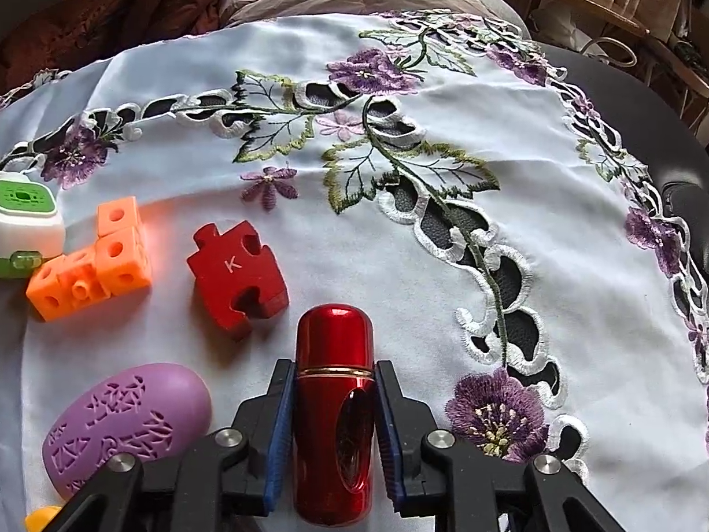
- To slide the red wooden puzzle block @ column 240, row 281 away from the centre of the photo, which side of it should you push on, right or left?
= right
- In the camera image, the red wooden puzzle block @ column 240, row 281 is absent from which side of the purple embroidered flower @ column 494, row 412: left or right?
= right
- When the purple embroidered flower @ column 494, row 412 is pulled away from the glossy red metal capsule-shaped bottle @ column 333, row 414, which side of the purple embroidered flower @ column 494, row 412 goes first, left or right?
= right
